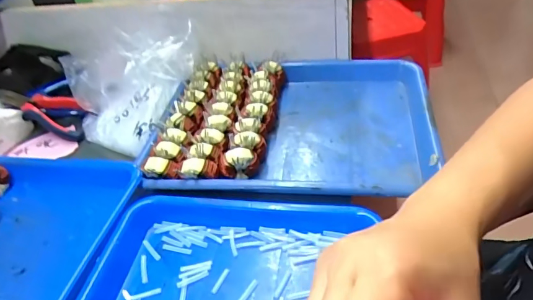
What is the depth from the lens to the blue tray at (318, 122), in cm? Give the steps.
Edge pixels: (144, 178), (429, 177)
True span parallel to the image plane ~ 34.8 cm
Span in pixels = sqrt((429 - 144)**2 + (178 - 177)**2) = 285 px
Focal length ~ 400 px
Distance = focal length * true span / span in pixels = 400 * 34.8 / 285 = 48.8 cm
